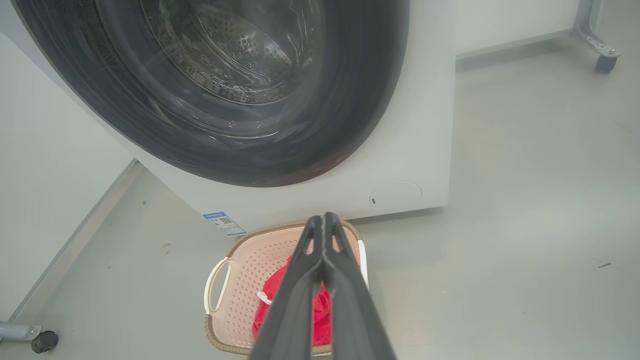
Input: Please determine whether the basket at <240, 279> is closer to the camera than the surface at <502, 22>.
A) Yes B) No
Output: A)
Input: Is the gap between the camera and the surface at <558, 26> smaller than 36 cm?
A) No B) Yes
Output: A)
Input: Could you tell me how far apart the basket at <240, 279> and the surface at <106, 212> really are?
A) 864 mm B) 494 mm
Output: A)
